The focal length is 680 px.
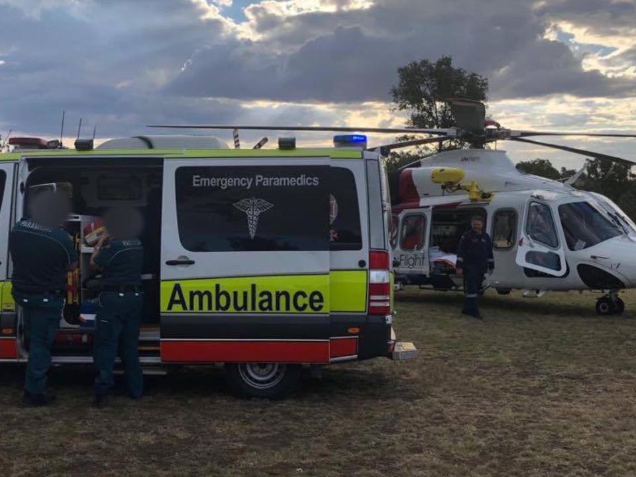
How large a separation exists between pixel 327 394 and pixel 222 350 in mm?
1204

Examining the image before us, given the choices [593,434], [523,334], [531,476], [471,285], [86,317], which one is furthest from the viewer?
[471,285]

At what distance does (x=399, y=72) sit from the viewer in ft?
141

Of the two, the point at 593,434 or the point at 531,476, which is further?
the point at 593,434

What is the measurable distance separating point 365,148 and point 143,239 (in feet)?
7.77

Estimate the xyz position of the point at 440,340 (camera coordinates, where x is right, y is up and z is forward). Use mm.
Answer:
(1719, -1433, 9538)

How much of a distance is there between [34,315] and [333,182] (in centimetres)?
279

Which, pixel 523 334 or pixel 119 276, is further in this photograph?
pixel 523 334

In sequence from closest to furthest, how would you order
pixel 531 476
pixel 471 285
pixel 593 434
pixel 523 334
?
pixel 531 476, pixel 593 434, pixel 523 334, pixel 471 285

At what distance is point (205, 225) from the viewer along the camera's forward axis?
587 cm

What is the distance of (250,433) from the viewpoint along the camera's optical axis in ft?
17.1

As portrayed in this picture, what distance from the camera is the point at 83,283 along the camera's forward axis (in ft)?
22.2

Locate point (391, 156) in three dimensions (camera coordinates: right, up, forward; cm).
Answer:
(456, 506, 4210)

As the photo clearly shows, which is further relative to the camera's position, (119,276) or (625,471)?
(119,276)

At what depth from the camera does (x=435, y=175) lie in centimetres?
1381

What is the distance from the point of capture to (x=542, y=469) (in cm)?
454

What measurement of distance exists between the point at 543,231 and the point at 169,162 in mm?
8560

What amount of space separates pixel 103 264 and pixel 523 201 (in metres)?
9.21

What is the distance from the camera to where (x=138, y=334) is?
601cm

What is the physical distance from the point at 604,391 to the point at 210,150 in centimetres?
444

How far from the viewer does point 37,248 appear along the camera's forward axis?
5.64m

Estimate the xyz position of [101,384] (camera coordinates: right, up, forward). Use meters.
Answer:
(-1.86, -1.25, 5.80)

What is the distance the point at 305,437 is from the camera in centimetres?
515
